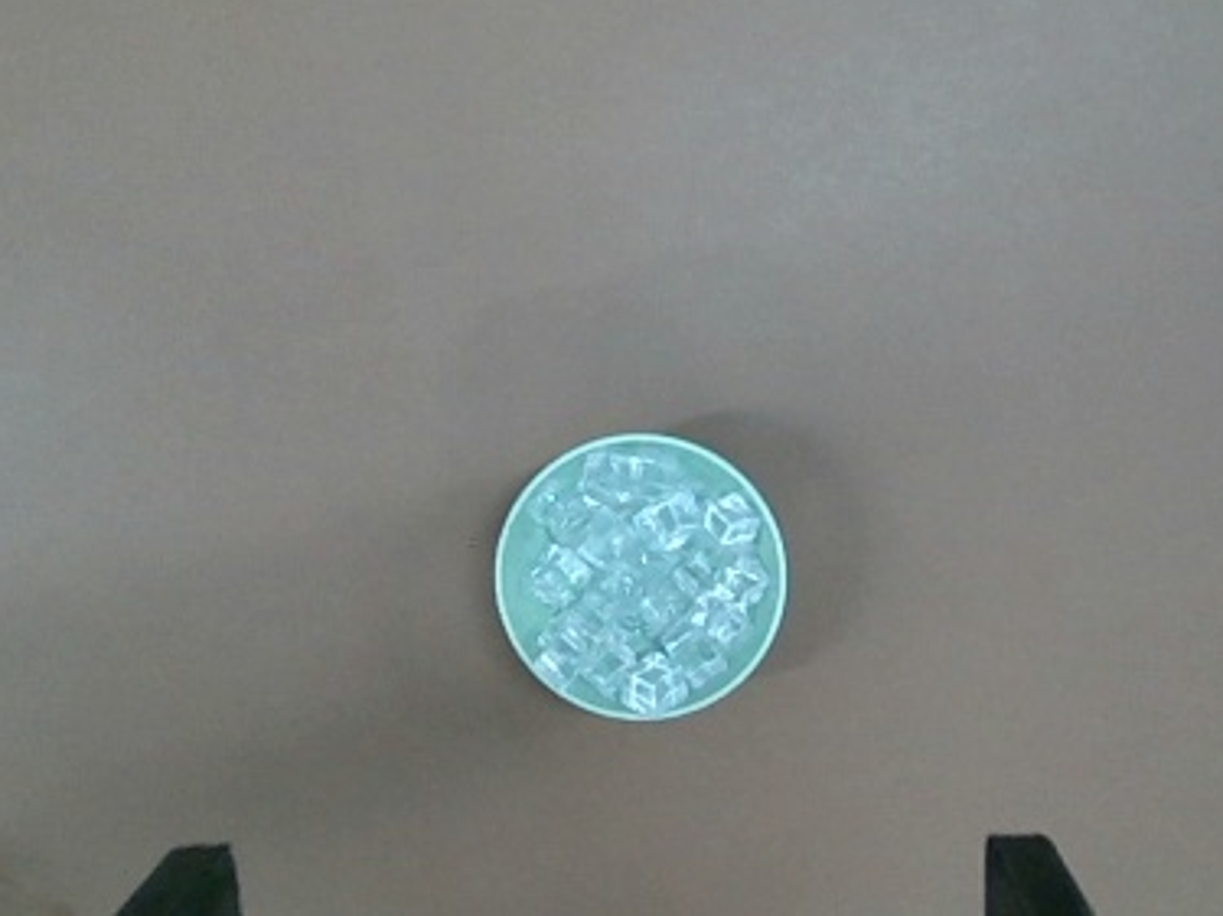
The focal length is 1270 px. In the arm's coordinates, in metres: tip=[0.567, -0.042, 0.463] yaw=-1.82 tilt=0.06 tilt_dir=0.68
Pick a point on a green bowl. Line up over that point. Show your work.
Green bowl: pixel (715, 477)
Where the gripper would land: (708, 458)
Gap right in the picture ≈ 0.002 m
Gap up in the picture ≈ -0.010 m
Picture right, in the arm's axes = (cos(yaw), sin(yaw)) = (cos(-1.82), sin(-1.82)) = (-0.247, -0.969)
Picture up, in the arm's axes = (-sin(yaw), cos(yaw)) = (0.969, -0.247)
Move = gap right × picture right + gap up × picture up = 0.002 × (-0.247, -0.969) + (-0.010) × (0.969, -0.247) = (-0.010, 0.001) m
New position = tip + move = (0.567, -0.042) + (-0.010, 0.001) = (0.557, -0.041) m
Distance to move = √((-0.010)² + 0.001²) = 0.010 m
Lined up already (within 0.02 m)? 0.010 < 0.02, so yes
